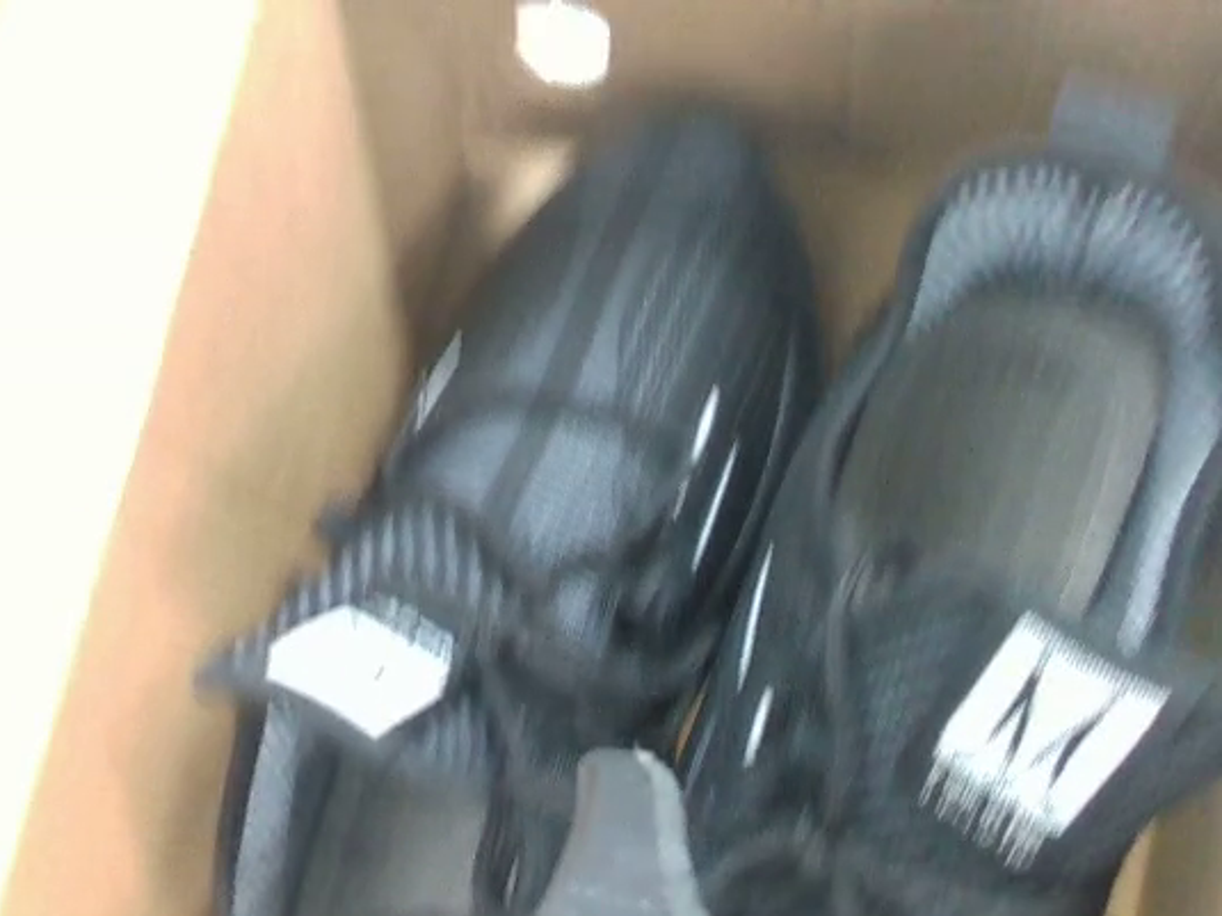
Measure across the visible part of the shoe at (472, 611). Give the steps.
Physical size ≈ 8.8 cm
Endpoints: (340, 516), (657, 744)
Apparent size = √((657 − 340)² + (744 − 516)²) = 390 px
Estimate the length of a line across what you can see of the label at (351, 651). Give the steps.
Physical size ≈ 2.9 cm
Endpoints: (302, 624), (436, 698)
Apparent size = √((436 − 302)² + (698 − 624)²) = 153 px
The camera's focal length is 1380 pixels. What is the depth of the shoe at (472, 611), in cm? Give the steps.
Depth = focal length × physical size ÷ apparent size = 1380 × 8.8 ÷ 390 = 31.1 cm
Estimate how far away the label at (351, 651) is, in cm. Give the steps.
Depth = focal length × physical size ÷ apparent size = 1380 × 2.9 ÷ 153 = 26.2 cm
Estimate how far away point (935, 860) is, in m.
0.255
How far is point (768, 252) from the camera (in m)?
0.332
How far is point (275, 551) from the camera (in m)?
0.326
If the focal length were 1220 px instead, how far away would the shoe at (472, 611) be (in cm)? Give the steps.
Depth = focal length × physical size ÷ apparent size = 1220 × 8.8 ÷ 390 = 27.5 cm
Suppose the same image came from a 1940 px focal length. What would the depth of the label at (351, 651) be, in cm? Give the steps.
Depth = focal length × physical size ÷ apparent size = 1940 × 2.9 ÷ 153 = 36.8 cm
